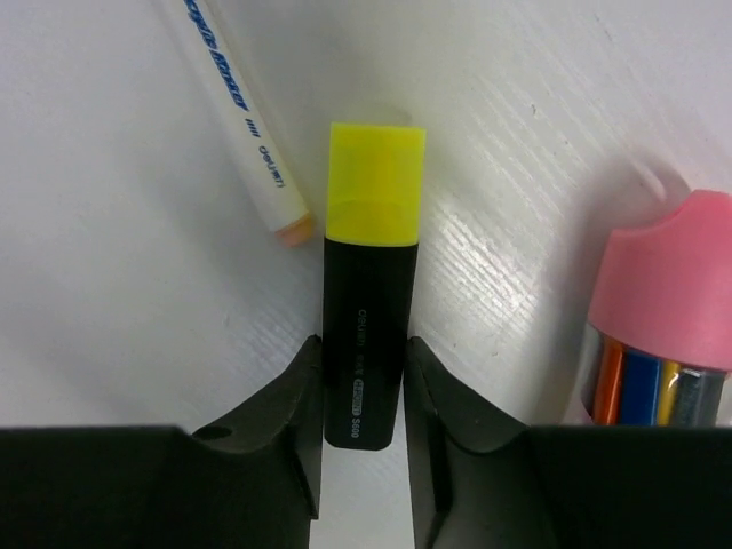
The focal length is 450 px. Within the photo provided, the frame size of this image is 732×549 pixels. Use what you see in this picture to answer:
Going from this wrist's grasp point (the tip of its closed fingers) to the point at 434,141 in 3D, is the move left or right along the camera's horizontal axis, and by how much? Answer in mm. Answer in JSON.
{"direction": "right", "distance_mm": 20}

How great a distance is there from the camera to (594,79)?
0.125 m

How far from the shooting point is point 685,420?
0.375 feet

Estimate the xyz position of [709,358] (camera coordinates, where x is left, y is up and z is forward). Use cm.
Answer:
(-8.1, -1.9, 10.8)

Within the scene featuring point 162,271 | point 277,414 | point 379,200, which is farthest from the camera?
point 162,271

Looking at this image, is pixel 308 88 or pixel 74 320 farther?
pixel 74 320

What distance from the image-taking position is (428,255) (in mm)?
141

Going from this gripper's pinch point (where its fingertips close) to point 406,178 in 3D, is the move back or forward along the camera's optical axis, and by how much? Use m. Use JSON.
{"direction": "back", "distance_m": 0.030}

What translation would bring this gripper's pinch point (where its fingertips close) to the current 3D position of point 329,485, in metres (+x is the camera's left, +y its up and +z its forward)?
(0.014, -0.056, 0.020)

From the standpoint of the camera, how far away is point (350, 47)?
0.401 feet

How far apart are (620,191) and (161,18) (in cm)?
13.9

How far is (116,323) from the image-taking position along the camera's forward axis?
0.147 metres

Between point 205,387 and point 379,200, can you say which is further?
point 205,387

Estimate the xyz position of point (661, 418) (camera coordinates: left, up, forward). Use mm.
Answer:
(-75, -36, 116)

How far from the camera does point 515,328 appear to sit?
0.149m

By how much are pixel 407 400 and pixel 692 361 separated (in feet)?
0.233

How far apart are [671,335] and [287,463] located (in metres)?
0.098

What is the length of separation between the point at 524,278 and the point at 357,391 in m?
0.064

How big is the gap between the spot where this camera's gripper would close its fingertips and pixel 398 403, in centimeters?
2.5

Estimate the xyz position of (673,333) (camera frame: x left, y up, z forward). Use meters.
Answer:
(-0.074, -0.013, 0.110)

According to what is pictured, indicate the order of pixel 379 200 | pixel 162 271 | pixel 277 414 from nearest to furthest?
1. pixel 277 414
2. pixel 379 200
3. pixel 162 271

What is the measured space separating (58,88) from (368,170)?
0.091 m

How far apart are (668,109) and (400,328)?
0.327 feet

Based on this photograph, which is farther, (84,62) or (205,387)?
(205,387)

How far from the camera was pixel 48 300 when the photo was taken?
14.5cm

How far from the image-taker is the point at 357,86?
125 mm

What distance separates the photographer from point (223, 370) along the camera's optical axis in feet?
0.501
